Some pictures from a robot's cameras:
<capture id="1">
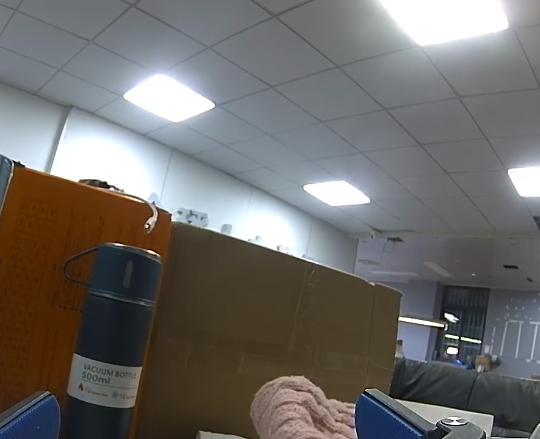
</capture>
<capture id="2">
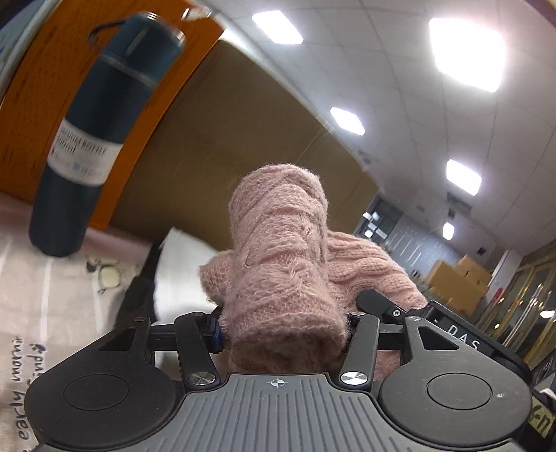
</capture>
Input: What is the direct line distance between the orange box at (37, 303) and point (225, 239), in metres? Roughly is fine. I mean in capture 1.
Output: 0.2 meters
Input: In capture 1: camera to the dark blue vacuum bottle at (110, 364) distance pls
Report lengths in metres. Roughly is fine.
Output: 0.4 meters
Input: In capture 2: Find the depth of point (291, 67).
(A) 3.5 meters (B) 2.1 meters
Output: A
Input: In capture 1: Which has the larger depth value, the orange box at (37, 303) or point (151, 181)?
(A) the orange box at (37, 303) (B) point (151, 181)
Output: B
